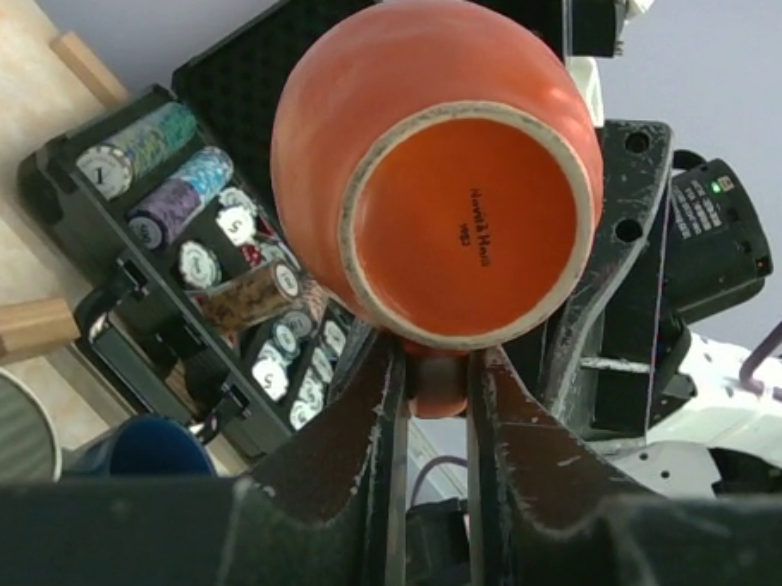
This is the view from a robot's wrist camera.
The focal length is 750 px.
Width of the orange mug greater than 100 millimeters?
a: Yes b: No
b: No
